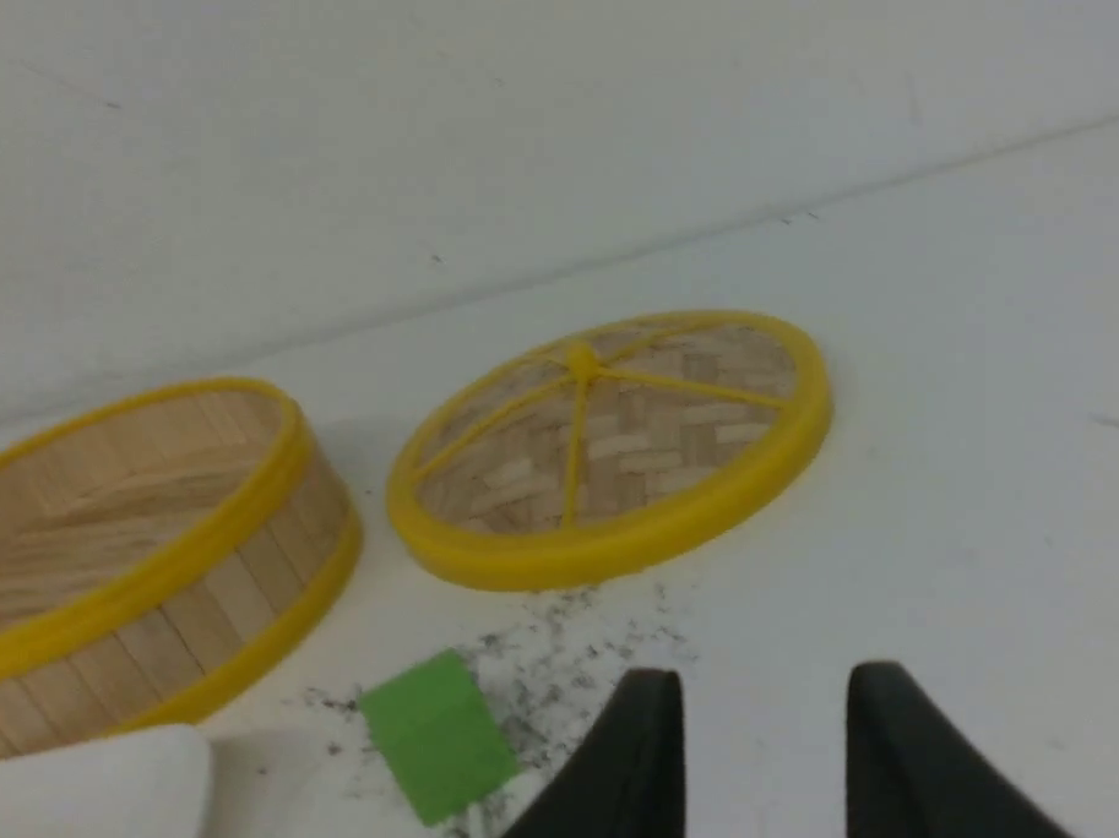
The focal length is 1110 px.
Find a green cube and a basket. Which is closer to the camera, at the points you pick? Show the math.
Green cube: at (438, 736), depth ≈ 35.2 cm
Basket: at (170, 494), depth ≈ 57.1 cm
Compare the depths: 35.2 < 57.1
Closer to the camera: green cube
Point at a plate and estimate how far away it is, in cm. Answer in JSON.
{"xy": [83, 812], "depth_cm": 39.8}
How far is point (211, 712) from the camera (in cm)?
44.7
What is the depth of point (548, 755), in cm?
37.3
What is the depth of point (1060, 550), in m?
0.39
